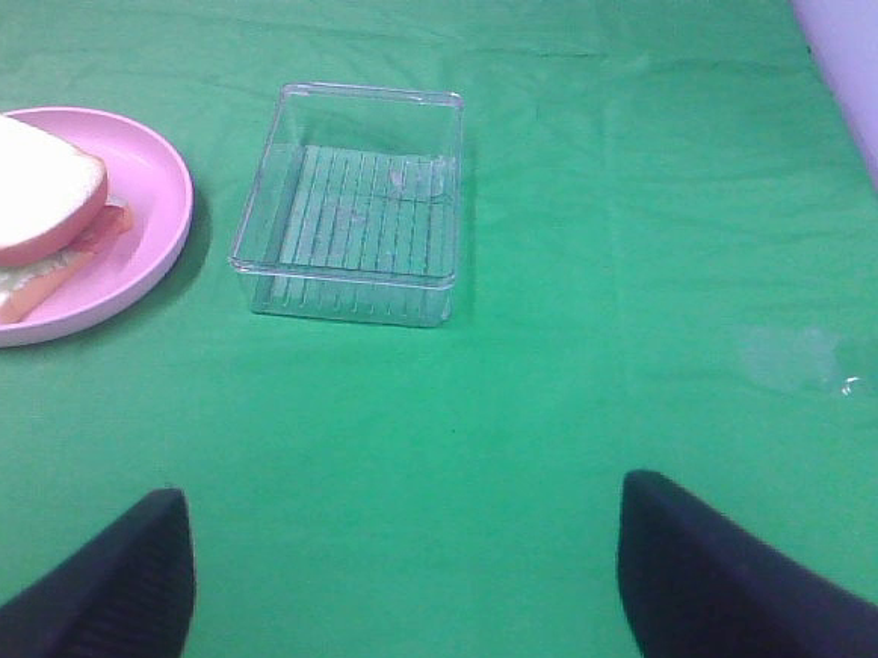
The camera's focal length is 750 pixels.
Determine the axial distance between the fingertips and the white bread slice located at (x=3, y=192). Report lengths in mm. 365 mm
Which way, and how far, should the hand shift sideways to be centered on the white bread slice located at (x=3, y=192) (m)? 0.229 m left
